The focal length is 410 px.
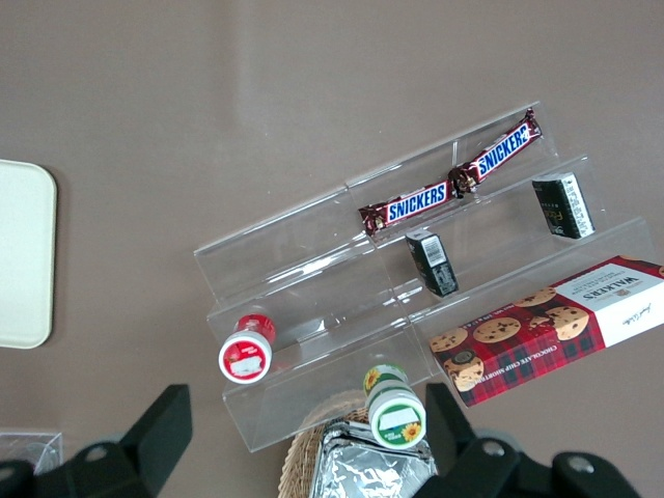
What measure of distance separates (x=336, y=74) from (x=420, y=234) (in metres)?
0.249

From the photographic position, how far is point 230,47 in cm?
54.3

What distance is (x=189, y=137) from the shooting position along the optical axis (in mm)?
555

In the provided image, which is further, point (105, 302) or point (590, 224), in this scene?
point (105, 302)

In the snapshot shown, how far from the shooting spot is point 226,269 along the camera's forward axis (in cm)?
57.7

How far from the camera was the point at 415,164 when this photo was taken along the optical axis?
57.5 cm

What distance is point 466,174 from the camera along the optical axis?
509 mm

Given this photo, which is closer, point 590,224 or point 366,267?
point 590,224

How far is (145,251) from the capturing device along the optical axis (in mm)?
570

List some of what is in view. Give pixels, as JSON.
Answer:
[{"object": "clear acrylic stepped shelf", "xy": [311, 260]}]

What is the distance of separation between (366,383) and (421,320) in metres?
0.097

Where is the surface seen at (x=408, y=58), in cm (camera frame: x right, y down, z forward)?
(9.4, -25.3, 55.7)

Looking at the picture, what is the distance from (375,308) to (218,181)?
0.930 feet

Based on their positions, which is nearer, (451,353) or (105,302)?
(451,353)

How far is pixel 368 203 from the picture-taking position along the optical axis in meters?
0.574

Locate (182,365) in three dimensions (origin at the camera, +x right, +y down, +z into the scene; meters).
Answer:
(-0.225, 0.173, 0.596)

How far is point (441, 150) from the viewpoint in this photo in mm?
577

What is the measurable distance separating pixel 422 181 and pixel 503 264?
170mm
